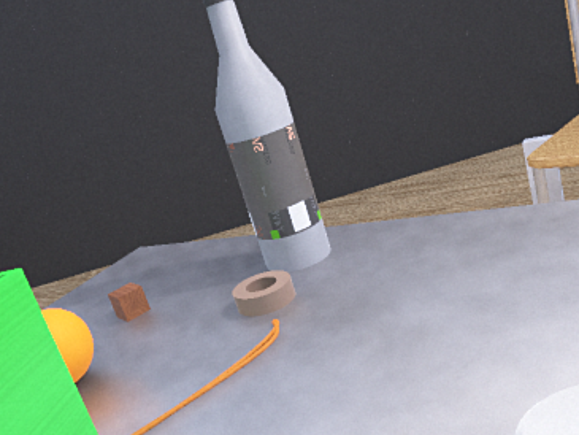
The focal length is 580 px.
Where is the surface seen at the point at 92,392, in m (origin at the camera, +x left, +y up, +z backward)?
(0.173, -0.153, -0.492)

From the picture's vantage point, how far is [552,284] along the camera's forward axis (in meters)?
0.451

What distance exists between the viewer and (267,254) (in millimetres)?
639

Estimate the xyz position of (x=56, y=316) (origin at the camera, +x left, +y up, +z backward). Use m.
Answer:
(0.209, -0.088, -0.502)

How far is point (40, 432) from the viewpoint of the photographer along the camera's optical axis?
246mm

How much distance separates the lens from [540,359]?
1.214 ft

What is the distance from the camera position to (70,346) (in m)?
0.491

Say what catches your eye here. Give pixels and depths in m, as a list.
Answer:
- bottle (264, 145): 0.589 m

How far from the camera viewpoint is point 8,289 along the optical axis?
24.7 cm

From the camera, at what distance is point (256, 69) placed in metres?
0.586

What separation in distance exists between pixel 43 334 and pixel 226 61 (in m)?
0.391

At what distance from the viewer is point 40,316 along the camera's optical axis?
0.860ft
